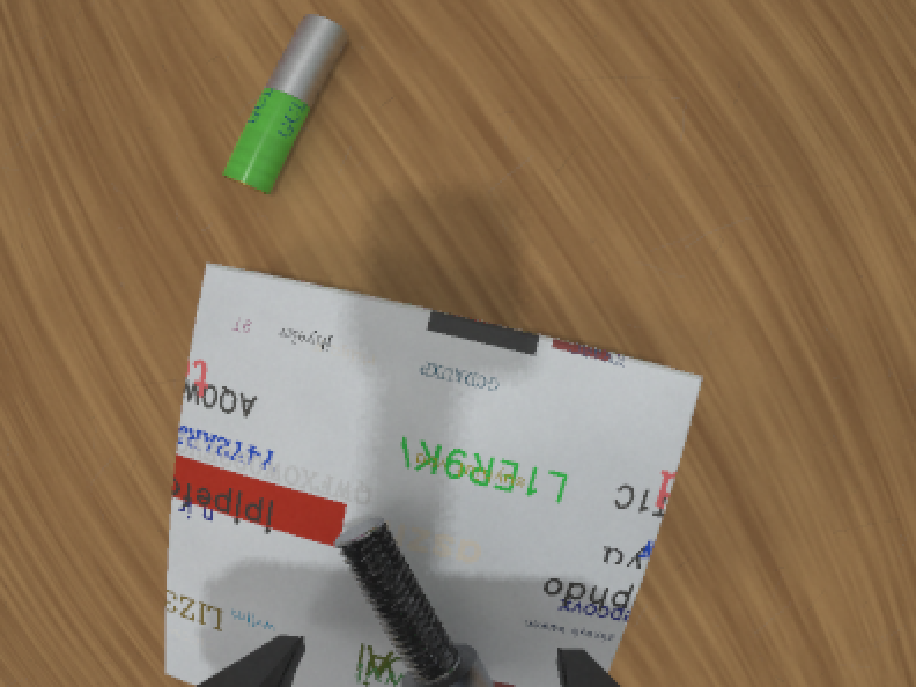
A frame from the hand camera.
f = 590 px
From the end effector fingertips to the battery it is 13.8 cm.
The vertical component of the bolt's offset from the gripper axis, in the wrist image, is 0.9 cm up.
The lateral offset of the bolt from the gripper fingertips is 0.2 cm to the left.
